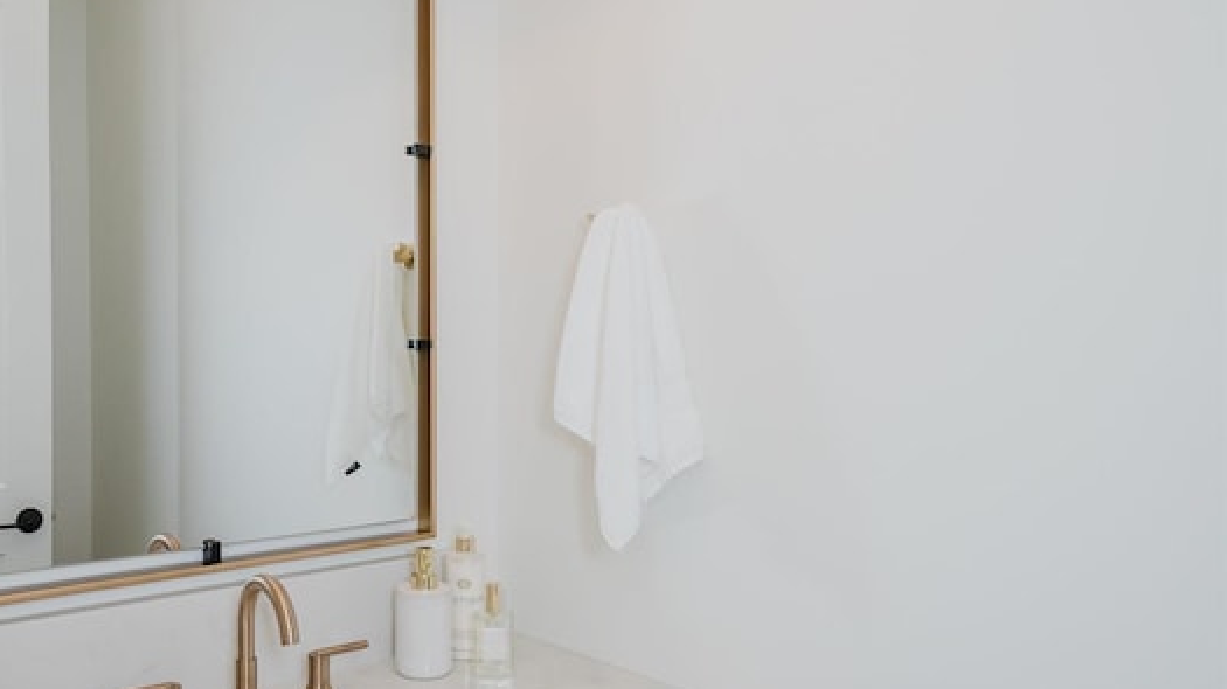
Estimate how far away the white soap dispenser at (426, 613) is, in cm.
138.4
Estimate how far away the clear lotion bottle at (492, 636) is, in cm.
136.8
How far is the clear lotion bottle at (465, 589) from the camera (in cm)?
146.3
